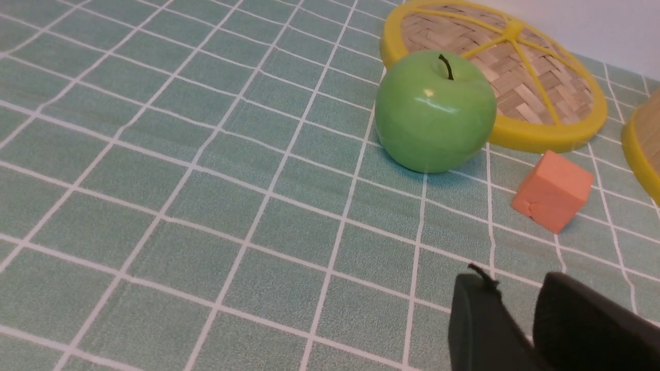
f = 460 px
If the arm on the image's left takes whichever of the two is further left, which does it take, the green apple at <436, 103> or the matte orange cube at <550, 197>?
the green apple

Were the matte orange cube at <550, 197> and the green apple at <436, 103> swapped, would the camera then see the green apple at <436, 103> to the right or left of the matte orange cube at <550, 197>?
right

